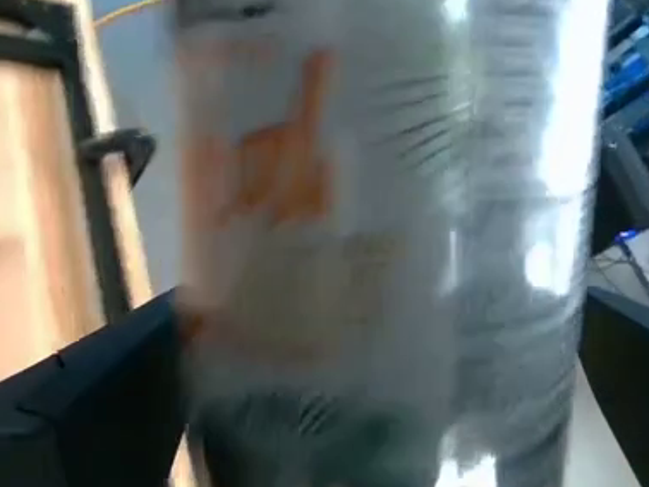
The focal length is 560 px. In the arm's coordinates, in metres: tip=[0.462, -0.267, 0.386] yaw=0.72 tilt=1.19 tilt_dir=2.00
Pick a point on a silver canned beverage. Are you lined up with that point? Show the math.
Silver canned beverage: at (392, 23)
Spot straight below the gripper: below the image
Error right in the image ≈ -0.042 m
Error up in the image ≈ -0.006 m (measured in the arm's xy plane; from this camera angle, the point appears above the landing spot)
Image right, in the arm's axes = (cos(yaw), sin(yaw)) = (cos(0.72), sin(0.72)) = (0.752, 0.659)
Image up, in the arm's axes = (-sin(yaw), cos(yaw)) = (-0.659, 0.752)
Move = error right × image right + error up × image up = -0.042 × (0.752, 0.659) + (-0.006) × (-0.659, 0.752) = (-0.028, -0.032) m
New position = tip + move = (0.462, -0.267) + (-0.028, -0.032) = (0.434, -0.299) m
Length of the move = √((-0.028)² + (-0.032)²) = 0.043 m
Lined up (within 0.02 m)? 0.043 ≥ 0.02, so no
